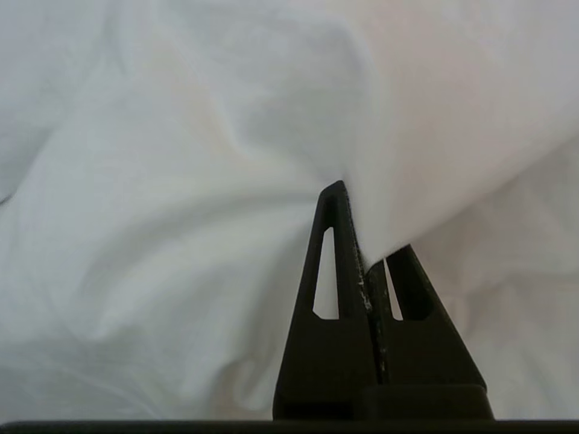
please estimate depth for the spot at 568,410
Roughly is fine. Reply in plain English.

I'd estimate 0.18 m.

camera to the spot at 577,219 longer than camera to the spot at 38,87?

no

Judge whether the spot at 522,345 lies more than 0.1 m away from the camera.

yes

